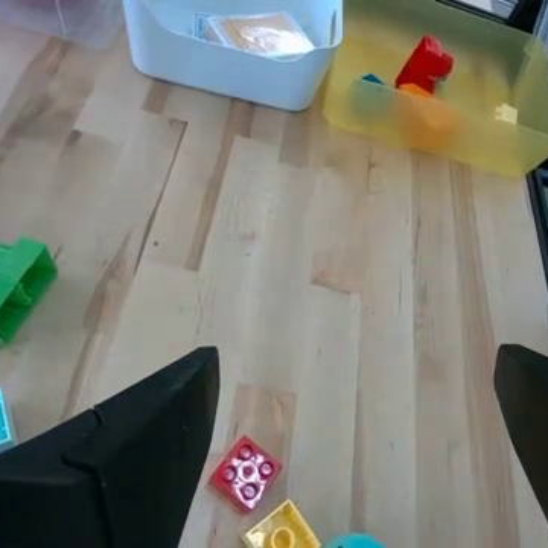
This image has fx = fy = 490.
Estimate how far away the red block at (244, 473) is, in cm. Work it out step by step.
True span ≈ 3.1 cm
Opposite edges: (225, 457), (265, 490)
Span in the image = √((265 - 225)² + (490 - 457)²) = 52 px
Distance from the camera = focal length × true span / span in the image = 490 × 3.1 / 52 = 29.2 cm
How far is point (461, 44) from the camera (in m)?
0.63
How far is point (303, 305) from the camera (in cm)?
38.7
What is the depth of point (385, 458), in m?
0.34
